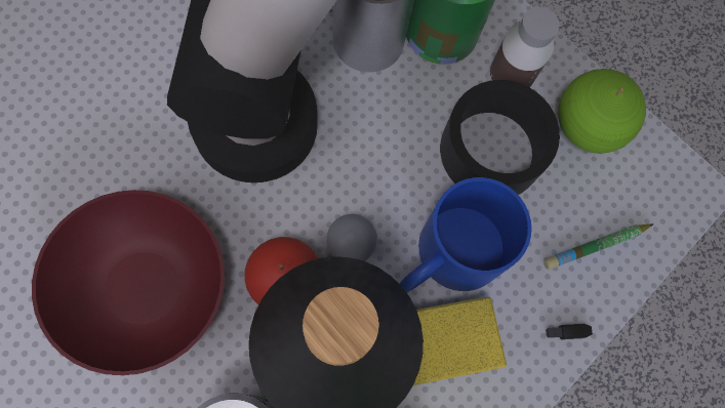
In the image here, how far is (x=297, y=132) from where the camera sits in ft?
1.927

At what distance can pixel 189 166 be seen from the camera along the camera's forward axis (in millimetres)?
610

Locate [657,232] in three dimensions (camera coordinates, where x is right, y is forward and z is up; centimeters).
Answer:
(26.8, 61.8, -2.6)

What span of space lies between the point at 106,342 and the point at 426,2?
37.8 centimetres

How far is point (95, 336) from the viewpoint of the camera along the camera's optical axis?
1.806 feet

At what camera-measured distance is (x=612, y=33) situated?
167.8 centimetres

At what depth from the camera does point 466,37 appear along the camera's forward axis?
60.4 centimetres

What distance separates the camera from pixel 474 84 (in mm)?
648

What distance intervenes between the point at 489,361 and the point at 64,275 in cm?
34.7

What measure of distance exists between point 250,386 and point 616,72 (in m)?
0.409

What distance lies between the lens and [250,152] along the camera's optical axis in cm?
58.0

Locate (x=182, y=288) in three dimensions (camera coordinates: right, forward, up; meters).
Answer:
(-0.150, 0.575, -0.071)

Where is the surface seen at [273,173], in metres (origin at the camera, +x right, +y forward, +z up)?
(-0.076, 0.591, 0.026)

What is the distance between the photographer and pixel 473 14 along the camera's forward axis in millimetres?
568

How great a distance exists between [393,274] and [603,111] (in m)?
0.225

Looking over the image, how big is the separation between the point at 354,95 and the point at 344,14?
8.7 cm

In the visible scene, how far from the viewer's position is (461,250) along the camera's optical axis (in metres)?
0.598
